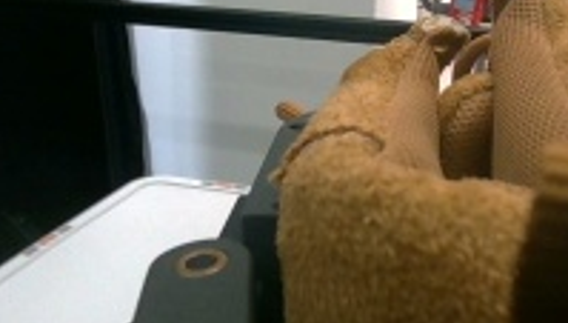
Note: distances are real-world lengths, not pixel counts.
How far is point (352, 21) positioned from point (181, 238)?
77.4 cm

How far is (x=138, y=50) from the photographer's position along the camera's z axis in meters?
1.890

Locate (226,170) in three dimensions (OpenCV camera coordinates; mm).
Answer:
(-162, 23, 1949)

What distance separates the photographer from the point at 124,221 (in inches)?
16.49

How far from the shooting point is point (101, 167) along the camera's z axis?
1602 mm

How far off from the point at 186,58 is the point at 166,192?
1.447m

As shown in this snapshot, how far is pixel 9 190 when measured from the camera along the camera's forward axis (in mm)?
1612

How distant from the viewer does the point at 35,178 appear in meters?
1.643

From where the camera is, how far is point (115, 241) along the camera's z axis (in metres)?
0.397

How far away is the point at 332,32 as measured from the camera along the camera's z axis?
3.630ft

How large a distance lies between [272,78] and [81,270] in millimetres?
1447

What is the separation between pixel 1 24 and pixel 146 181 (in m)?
1.179

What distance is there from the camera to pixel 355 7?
1649mm

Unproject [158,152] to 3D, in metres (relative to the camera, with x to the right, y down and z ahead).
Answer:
(-0.372, -0.030, 2.006)

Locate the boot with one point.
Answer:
[463, 235]
